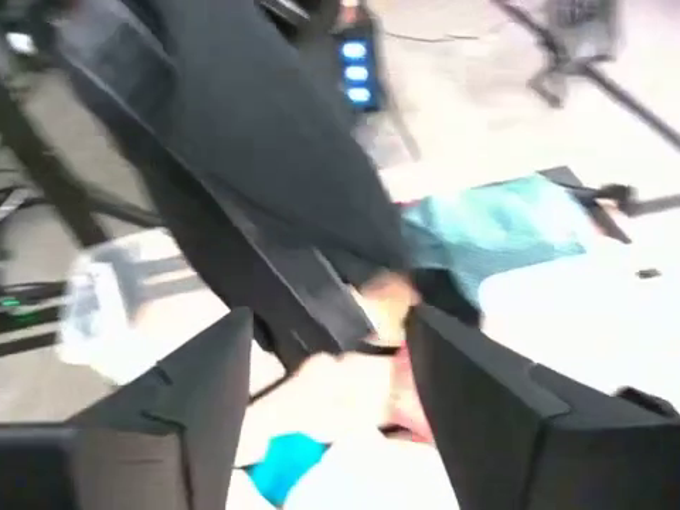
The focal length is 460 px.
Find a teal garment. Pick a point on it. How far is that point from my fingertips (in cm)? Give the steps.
Where the fingertips would meet: pixel (341, 328), depth ≈ 10.9 cm
Teal garment: pixel (502, 227), depth ≈ 60.1 cm
Forward = object depth − fingertip depth = 60.1 − 10.9 = 49.2 cm
Right of the fingertips ≈ 25.9 cm
Down from the fingertips ≈ -4.9 cm
Total distance = √(forward² + right² + down²) = √(49.2² + 25.9² + (-4.9)²) = 55.8 cm
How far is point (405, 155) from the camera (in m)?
2.09
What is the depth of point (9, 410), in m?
1.61
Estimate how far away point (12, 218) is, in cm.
242.3
